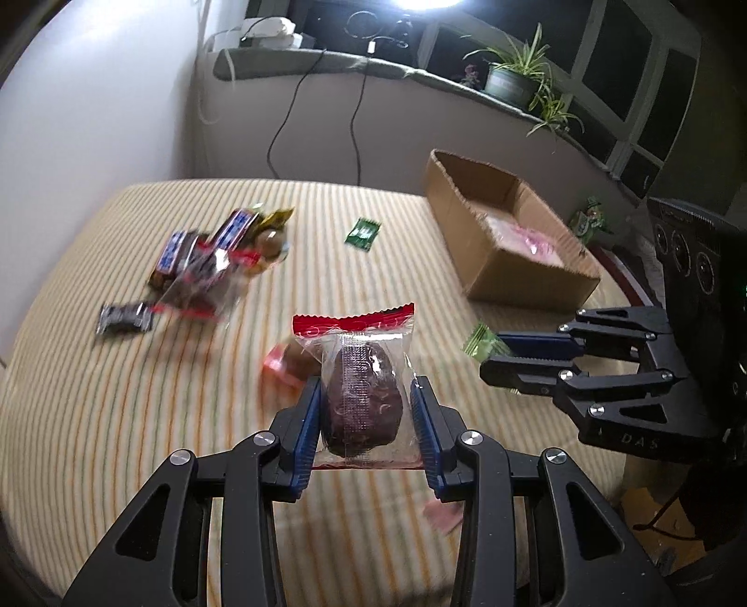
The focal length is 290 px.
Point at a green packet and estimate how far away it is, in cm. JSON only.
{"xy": [483, 342], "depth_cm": 16.0}
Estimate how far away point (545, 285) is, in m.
0.24
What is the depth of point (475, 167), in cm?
39.7
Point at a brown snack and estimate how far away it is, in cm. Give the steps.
Location: (362, 412)
Edges: (326, 392), (402, 411)
Apparent size = √((402 - 326)² + (411 - 392)²) = 78 px
Physical size ≈ 3.0 cm
Depth = focal length · physical size / apparent size = 290 · 3.0 / 78 = 11.2 cm
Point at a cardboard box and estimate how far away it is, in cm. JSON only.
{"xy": [514, 279], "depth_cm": 23.6}
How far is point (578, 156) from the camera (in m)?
0.62
